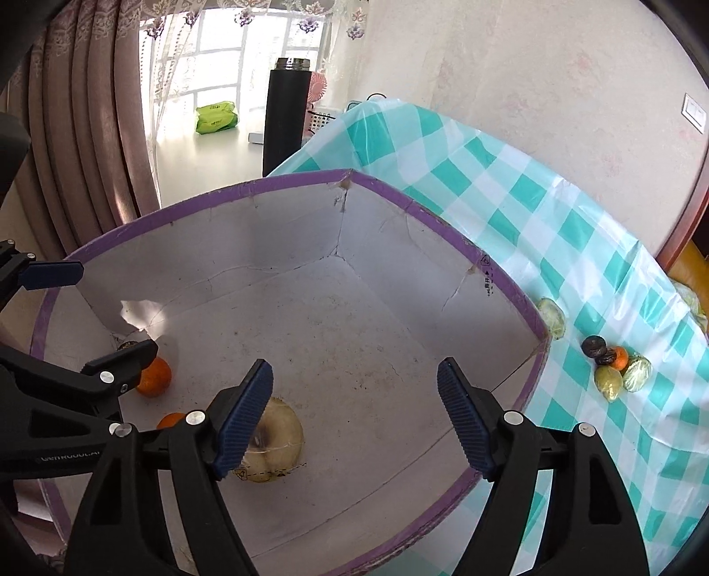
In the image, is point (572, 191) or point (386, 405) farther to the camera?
point (572, 191)

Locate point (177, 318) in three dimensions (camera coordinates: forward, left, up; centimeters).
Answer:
(24.1, 18.8, -2.6)

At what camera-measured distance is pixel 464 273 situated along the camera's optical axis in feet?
0.704

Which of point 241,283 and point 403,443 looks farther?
point 241,283

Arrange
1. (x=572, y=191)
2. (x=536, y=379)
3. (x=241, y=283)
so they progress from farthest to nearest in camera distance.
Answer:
(x=572, y=191), (x=241, y=283), (x=536, y=379)

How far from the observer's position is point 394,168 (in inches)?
12.97

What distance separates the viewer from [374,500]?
16.2 cm

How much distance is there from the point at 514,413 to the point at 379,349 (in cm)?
19.1

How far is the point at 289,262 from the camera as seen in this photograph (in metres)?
0.303

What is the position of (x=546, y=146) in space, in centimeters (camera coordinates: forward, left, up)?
(59.9, -58.6, 45.5)

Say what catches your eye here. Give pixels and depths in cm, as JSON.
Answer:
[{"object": "teal checked tablecloth", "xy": [576, 231], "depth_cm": 34.8}]

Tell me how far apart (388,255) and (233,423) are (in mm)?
230

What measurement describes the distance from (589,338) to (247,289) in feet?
1.580

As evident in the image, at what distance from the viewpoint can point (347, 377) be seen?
0.771 ft

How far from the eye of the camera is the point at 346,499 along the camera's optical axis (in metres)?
0.163

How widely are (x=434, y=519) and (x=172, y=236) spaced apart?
0.263 meters

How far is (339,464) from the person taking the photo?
0.599 feet

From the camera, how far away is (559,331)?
0.284 metres
